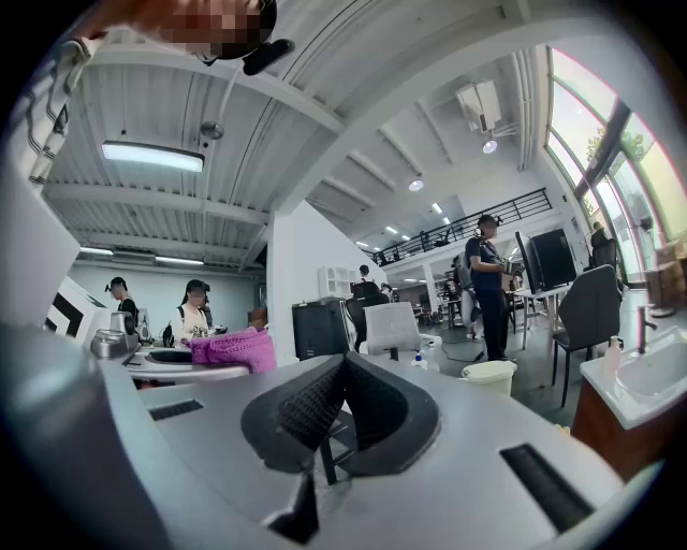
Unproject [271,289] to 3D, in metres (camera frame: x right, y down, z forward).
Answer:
(-0.949, 0.184, 1.983)

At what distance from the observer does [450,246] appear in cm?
518.9

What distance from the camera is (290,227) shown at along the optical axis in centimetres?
225.7

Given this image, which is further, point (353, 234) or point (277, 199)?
point (353, 234)

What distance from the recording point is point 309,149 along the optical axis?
1.500 meters

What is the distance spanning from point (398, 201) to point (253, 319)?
697.9 cm

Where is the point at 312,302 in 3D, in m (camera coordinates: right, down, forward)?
(-0.371, 0.317, 1.859)

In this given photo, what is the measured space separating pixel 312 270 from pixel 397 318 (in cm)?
233.3

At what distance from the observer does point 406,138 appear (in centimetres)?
422.9

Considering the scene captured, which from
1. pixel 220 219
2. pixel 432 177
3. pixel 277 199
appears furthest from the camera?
pixel 432 177

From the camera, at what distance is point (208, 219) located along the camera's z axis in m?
2.322

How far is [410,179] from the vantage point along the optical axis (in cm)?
602.1

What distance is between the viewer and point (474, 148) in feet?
12.824

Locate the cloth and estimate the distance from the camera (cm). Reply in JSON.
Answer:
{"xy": [231, 347], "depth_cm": 11.4}

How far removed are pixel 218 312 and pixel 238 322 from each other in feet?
1.886

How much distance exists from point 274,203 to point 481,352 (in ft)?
11.330

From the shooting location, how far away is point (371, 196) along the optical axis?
22.803 ft
